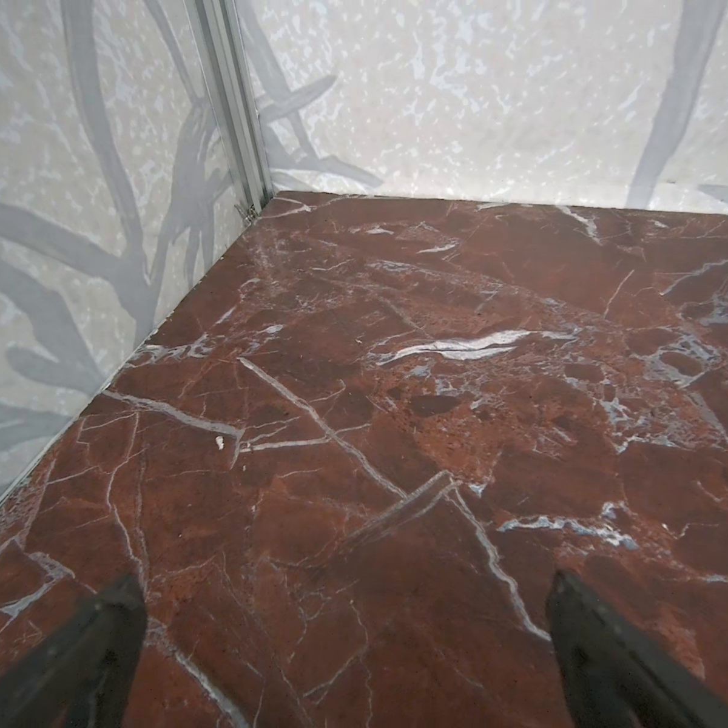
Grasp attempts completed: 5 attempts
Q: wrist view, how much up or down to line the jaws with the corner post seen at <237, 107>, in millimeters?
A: up: 119 mm
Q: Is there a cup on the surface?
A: No, there isn't.
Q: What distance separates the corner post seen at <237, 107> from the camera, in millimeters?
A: about 412 mm
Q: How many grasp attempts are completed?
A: 5 attempts
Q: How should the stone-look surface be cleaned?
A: Wipe gently with a soft cloth
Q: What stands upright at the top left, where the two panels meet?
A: It is a grey metal-looking corner post.
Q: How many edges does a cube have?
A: Twelve edges
